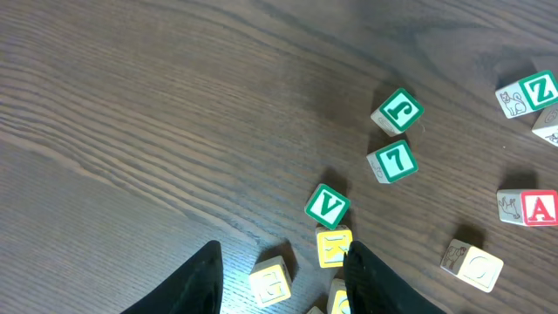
Prompt: Please estimate the fingertips' distance from the yellow-edged block near [334, 240].
Response: Distance is 16.1 centimeters.

